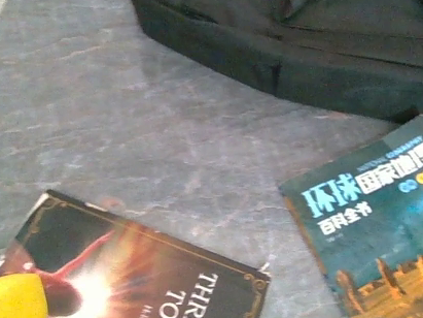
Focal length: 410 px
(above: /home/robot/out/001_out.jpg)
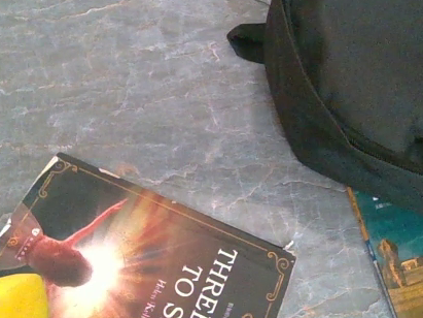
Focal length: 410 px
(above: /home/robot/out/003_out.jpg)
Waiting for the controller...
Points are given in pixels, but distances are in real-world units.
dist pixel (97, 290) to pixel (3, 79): 21 centimetres
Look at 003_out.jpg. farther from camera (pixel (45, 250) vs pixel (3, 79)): pixel (3, 79)
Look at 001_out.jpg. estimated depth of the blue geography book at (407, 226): 35 centimetres
